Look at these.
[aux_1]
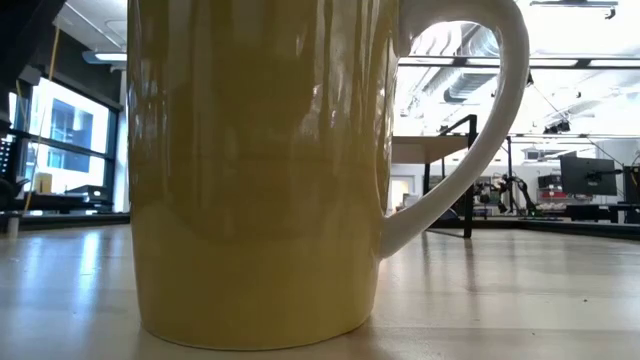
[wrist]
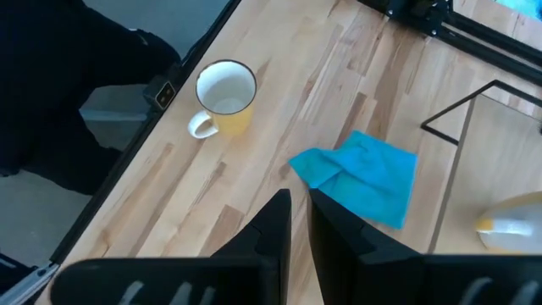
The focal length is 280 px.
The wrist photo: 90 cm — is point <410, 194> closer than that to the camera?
Yes.
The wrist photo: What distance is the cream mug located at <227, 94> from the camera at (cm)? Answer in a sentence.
It's roughly 46.5 cm from the lens.
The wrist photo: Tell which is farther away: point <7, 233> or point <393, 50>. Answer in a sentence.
Point <7, 233> is farther.
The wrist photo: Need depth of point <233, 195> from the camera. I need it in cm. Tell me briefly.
48.8 cm or so.
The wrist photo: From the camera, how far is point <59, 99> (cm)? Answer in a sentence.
I'd say 72.7 cm.
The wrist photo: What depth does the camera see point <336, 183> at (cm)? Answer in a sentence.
I'd say 50.0 cm.
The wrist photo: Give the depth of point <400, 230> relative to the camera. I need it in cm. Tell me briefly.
Estimated at 50.1 cm.
